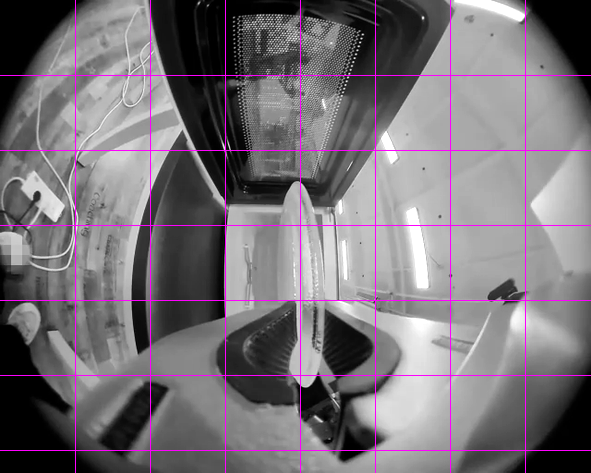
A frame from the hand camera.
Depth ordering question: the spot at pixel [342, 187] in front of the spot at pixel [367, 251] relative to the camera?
yes
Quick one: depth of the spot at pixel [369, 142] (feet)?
0.5 ft
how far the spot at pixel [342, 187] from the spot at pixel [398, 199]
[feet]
11.8 ft
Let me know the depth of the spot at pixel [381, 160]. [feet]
11.1 ft
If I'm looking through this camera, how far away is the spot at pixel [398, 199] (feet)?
9.4 ft
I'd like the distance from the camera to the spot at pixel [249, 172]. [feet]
0.7 ft
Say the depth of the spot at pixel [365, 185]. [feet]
13.6 ft
